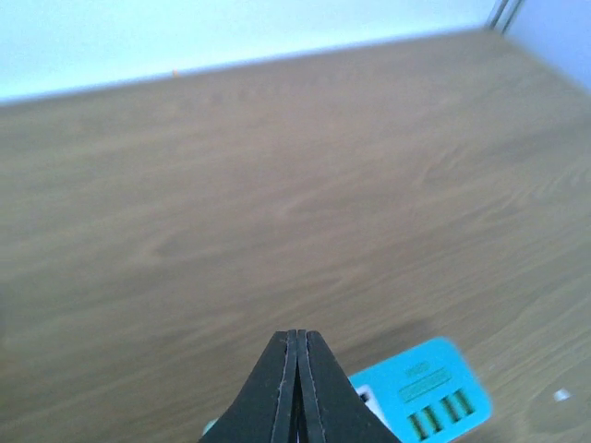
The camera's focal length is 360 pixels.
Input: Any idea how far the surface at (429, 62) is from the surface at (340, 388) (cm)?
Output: 51.4 cm.
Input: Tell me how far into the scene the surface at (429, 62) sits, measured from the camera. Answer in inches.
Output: 18.9 in.
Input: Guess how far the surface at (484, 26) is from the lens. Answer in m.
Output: 0.596 m.
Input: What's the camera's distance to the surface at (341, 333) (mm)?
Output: 247 mm.
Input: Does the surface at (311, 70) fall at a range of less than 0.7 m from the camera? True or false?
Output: True.
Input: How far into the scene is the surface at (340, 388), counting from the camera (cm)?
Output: 6.2 cm.
